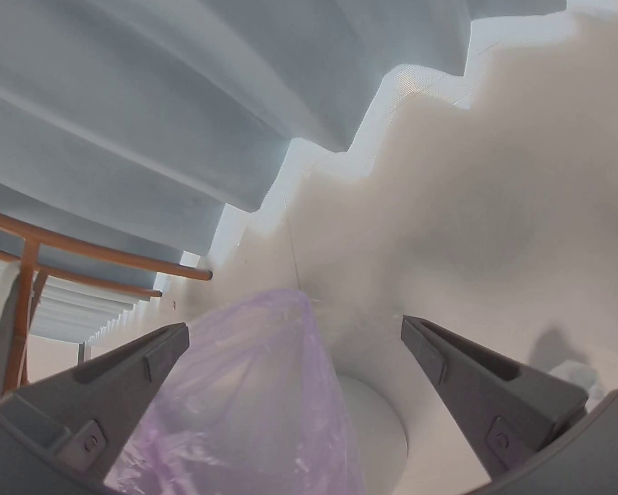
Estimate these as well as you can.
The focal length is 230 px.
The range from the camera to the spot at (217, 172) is 0.336 m.
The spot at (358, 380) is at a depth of 0.275 m.
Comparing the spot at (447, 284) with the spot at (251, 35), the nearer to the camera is the spot at (251, 35).
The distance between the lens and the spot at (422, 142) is 0.292 m.
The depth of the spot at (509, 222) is 0.209 m.
